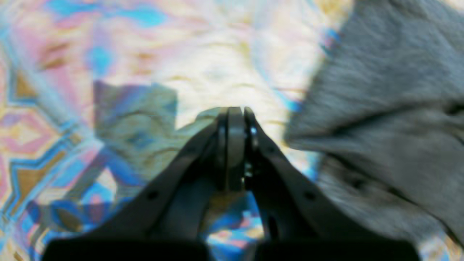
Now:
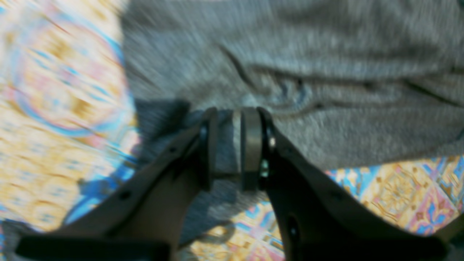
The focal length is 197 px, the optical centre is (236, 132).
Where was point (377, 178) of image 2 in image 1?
out of view
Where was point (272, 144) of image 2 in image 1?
on the gripper
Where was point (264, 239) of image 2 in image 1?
out of view
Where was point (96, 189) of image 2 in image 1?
hidden
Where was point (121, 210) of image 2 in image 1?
on the gripper
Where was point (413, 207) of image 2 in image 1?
out of view
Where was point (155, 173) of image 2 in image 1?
on the gripper
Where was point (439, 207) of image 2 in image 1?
out of view
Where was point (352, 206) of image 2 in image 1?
on the gripper
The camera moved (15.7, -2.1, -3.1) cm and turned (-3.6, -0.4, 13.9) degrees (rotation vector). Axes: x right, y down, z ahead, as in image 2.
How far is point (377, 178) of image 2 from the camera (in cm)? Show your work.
Same point in image 1: out of view, so can't triangulate
Estimated depth: about 22.7 cm
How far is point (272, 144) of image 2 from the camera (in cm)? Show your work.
Same point in image 1: it moves with the camera, so can't triangulate
Estimated depth: about 9.2 cm
